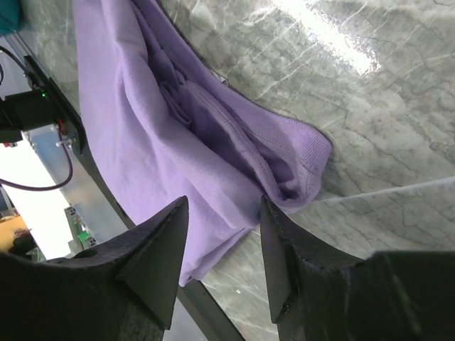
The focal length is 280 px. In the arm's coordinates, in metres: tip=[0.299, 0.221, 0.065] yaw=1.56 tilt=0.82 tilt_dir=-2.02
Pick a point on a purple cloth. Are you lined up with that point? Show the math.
Purple cloth: pixel (173, 134)
Where the gripper would land if it went straight down: (232, 197)
Gap right in the picture ≈ -0.042 m
Gap up in the picture ≈ 0.026 m
Picture right, in the arm's axes = (cos(yaw), sin(yaw)) = (cos(1.56), sin(1.56)) = (0.011, 1.000)
Picture up, in the arm's axes = (-sin(yaw), cos(yaw)) = (-1.000, 0.011)
Move = gap right * picture right + gap up * picture up = -0.042 * (0.011, 1.000) + 0.026 * (-1.000, 0.011) = (-0.026, -0.042) m
New position = tip + move = (0.299, 0.221) + (-0.026, -0.042) = (0.273, 0.179) m
Distance to move = sqrt((-0.026)^2 + (-0.042)^2) = 0.049 m
Lined up (within 0.02 m)? 0.049 >= 0.02, so no
